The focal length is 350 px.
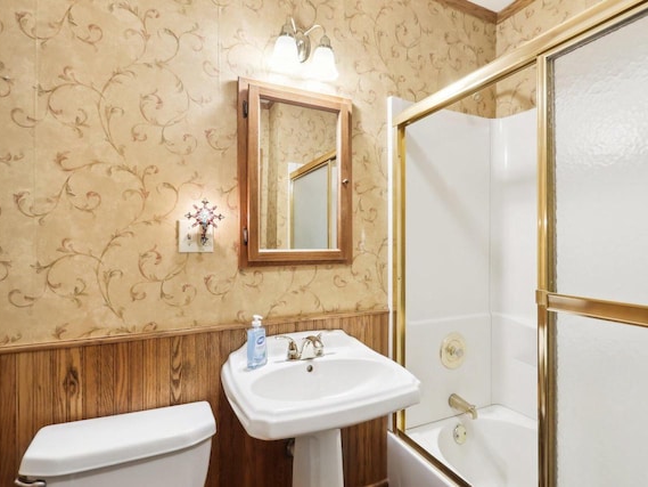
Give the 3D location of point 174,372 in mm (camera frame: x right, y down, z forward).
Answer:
(-520, 450, 1257)

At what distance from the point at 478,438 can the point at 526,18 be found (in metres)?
2.17

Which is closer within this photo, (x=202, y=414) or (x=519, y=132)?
(x=202, y=414)

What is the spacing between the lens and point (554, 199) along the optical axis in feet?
3.28

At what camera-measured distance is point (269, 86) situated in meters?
1.38

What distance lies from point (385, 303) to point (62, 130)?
1375mm

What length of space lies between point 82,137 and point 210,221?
0.46 m

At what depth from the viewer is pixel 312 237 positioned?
147 centimetres

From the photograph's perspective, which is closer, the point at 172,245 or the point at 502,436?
the point at 172,245

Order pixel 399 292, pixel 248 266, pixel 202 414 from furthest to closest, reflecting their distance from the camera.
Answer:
pixel 399 292, pixel 248 266, pixel 202 414

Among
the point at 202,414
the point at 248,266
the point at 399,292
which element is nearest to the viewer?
the point at 202,414

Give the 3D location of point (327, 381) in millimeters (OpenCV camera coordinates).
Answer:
(14, 513, 1314)

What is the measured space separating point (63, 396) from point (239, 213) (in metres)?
0.80

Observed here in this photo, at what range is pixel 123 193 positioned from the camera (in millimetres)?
1204

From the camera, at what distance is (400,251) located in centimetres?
164

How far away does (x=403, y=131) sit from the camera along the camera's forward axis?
1632mm

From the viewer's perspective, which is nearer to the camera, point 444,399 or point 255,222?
point 255,222

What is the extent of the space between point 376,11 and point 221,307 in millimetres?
1481

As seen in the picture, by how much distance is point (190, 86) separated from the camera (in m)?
1.28

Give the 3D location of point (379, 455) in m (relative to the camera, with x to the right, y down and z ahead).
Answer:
(0.26, 0.97, 1.61)

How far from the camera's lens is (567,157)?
3.26ft

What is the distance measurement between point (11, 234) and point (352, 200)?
1164 millimetres

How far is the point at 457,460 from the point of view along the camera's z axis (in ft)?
5.30
